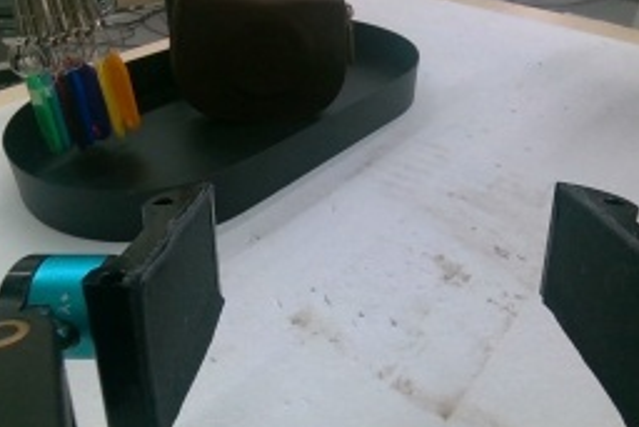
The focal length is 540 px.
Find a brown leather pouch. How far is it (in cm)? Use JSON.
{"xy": [258, 33], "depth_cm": 32.1}
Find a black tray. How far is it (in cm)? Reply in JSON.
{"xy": [258, 158], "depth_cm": 27.9}
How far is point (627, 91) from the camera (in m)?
0.43
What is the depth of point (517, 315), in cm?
23.4
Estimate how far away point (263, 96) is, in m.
0.34
